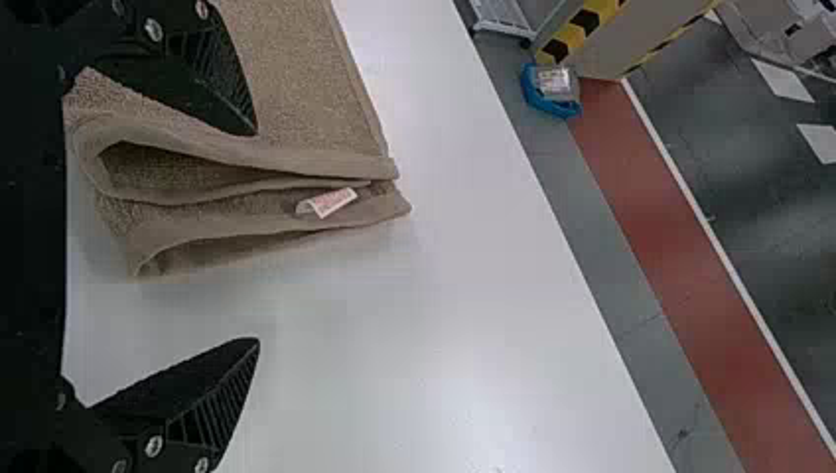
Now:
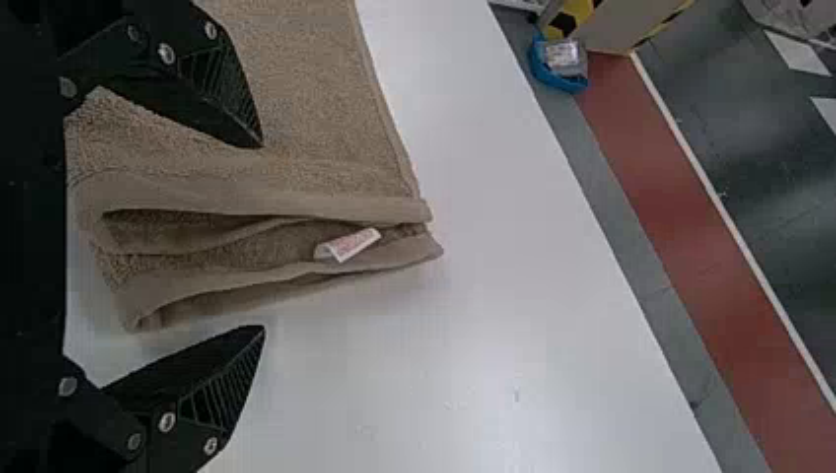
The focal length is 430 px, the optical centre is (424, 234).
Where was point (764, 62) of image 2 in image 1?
[750, 89]
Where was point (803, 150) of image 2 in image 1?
[789, 176]
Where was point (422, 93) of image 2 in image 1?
[406, 148]
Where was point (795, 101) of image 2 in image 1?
[781, 127]
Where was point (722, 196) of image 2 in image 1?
[711, 219]
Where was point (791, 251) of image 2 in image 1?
[778, 276]
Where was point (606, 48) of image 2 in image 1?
[597, 74]
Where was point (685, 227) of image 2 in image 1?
[674, 252]
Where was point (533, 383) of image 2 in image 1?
[510, 454]
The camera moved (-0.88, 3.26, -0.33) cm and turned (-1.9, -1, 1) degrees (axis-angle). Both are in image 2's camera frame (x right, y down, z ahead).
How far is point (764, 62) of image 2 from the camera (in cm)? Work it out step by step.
Match in image 1: (750, 89)
Lens distortion: small
Corrected for the turn = (750, 89) rotated by (1.9, 1, -1) degrees = (763, 65)
Parallax in y = 65 - 62 = 3 px, too small to triangulate
Estimated depth ≈ 442.6 cm
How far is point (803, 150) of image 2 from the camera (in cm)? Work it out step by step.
Match in image 1: (789, 176)
Lens distortion: small
Corrected for the turn = (789, 176) rotated by (1.9, 1, -1) degrees = (803, 154)
Parallax in y = 154 - 150 = 4 px, too small to triangulate
Estimated depth ≈ 383.2 cm
